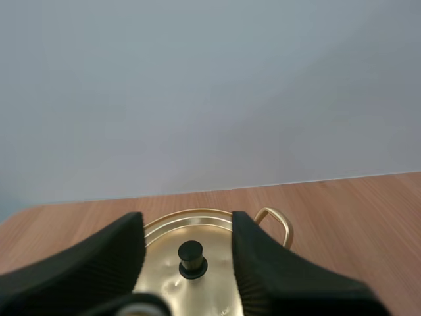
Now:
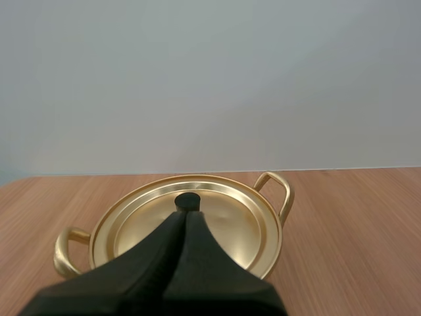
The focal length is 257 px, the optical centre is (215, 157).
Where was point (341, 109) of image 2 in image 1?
[337, 123]
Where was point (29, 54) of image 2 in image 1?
[20, 92]
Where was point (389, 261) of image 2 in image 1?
[387, 282]
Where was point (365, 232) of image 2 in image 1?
[364, 251]
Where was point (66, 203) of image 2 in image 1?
[71, 234]
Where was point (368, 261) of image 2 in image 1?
[367, 284]
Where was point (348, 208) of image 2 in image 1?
[347, 224]
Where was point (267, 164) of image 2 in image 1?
[265, 178]
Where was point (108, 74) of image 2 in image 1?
[101, 105]
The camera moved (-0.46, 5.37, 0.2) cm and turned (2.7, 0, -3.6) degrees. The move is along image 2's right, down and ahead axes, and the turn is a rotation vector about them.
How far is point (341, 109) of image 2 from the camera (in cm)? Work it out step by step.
Match in image 1: (337, 123)
Lens distortion: small
With the camera's turn undone = (337, 123) rotated by (-2.7, 0, 3.6) degrees = (338, 143)
Parallax in y = 143 − 109 = 34 px
Pixels from centre = 143 − 157 = -14 px
Depth = (focal length × move down − pixels from centre × move ahead) ÷ parallax = (257 × 5.37 − (-14) × 0.2) ÷ 34 = (1380.09 − (-2.8)) ÷ 34 = 1382.89 ÷ 34 = 40.7 cm
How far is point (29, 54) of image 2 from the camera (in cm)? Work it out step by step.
Match in image 1: (20, 92)
Lens distortion: small
With the camera's turn undone = (20, 92) rotated by (-2.7, 0, 3.6) degrees = (26, 93)
Parallax in y = 93 − 54 = 39 px
Pixels from centre = 93 − 157 = -64 px
Depth = (focal length × move down − pixels from centre × move ahead) ÷ parallax = (257 × 5.37 − (-64) × 0.2) ÷ 39 = (1380.09 − (-12.8)) ÷ 39 = 1392.89 ÷ 39 = 35.7 cm
